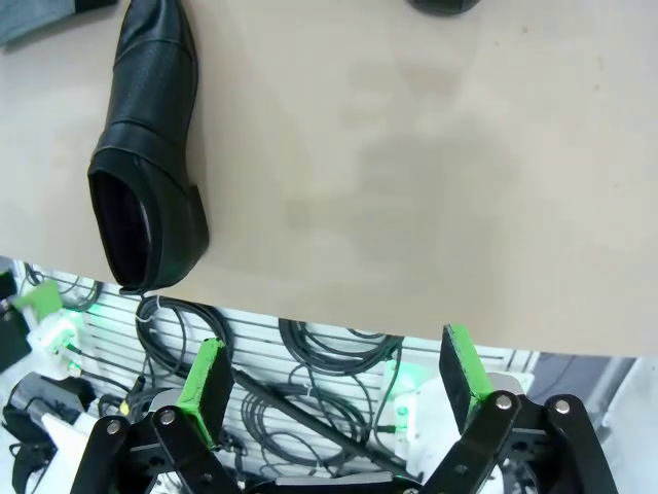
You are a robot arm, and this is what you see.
**Question:** Quick one: depth of point <83, 90>?
**Answer:** 30.3 centimeters

**Question:** In terms of distance to the camera, which is greater: point <462, 242> or point <280, 295>?
**Answer:** point <280, 295>

**Question:** I need to know which is nearer the camera, point <266, 453> or point <539, 153>.
**Answer:** point <539, 153>

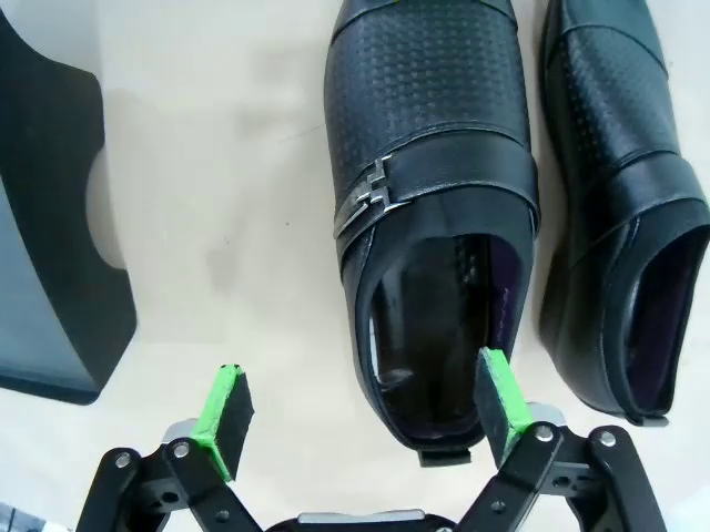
**Question:** Quick one: depth of point <97, 338>?
**Answer:** 19.4 centimeters

**Question:** In terms of distance to the camera, which is greater: point <286, 484> or point <24, 303>?
**Answer:** point <286, 484>

**Question:** I need to know which is nearer the camera, point <58, 483> or point <250, 42>.
**Answer:** point <250, 42>

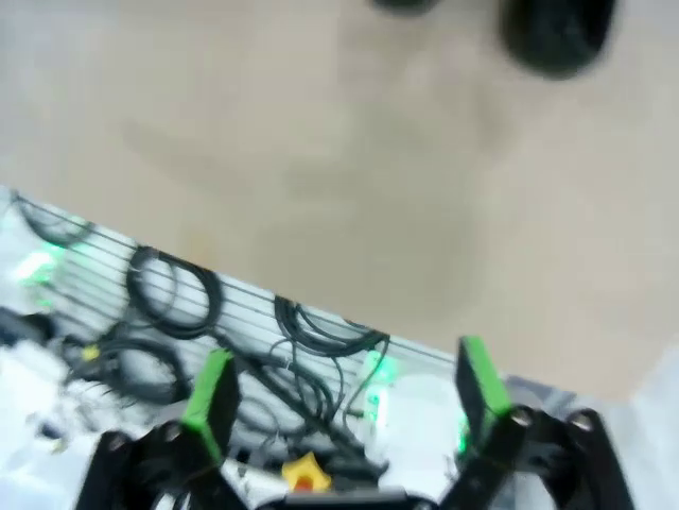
**Question:** Quick one: depth of point <47, 257>?
**Answer:** 58.7 centimeters

**Question:** In terms of distance to the camera, which is greater: point <329, 141> or point <355, 462>?
**Answer:** point <355, 462>

**Question:** I need to know which is nearer the camera, point <329, 14> or point <67, 85>.
**Answer:** point <329, 14>

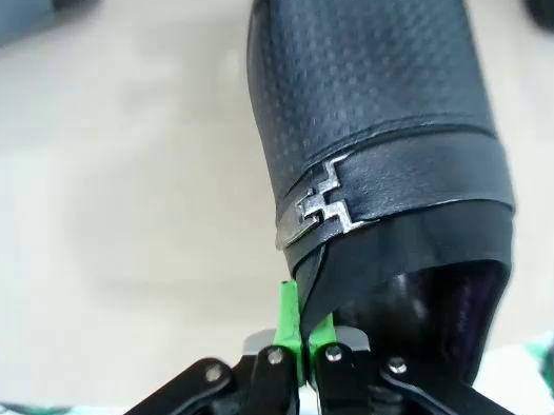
**Question:** Quick one: depth of point <154, 37>?
**Answer:** 19.2 centimeters

**Question:** In terms of distance to the camera, which is greater: point <351, 216> or point <284, 170>?
**Answer:** point <284, 170>

**Question:** I need to know which is nearer the camera, point <193, 339> or point <99, 230>.
**Answer:** point <99, 230>

